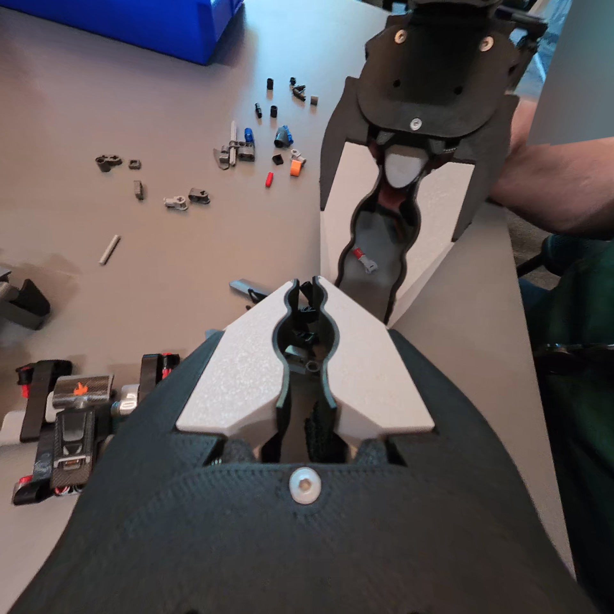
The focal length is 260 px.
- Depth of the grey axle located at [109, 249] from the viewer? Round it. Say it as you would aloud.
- eighteen centimetres
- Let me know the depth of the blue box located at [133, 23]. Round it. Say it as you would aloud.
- twenty-six centimetres
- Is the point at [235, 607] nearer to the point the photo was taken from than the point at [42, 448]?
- yes
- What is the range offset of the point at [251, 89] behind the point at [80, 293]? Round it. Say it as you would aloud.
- twelve centimetres
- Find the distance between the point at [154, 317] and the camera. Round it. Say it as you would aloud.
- seventeen centimetres
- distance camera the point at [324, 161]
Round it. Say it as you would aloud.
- sixteen centimetres
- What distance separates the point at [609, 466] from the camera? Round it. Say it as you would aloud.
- seventeen centimetres
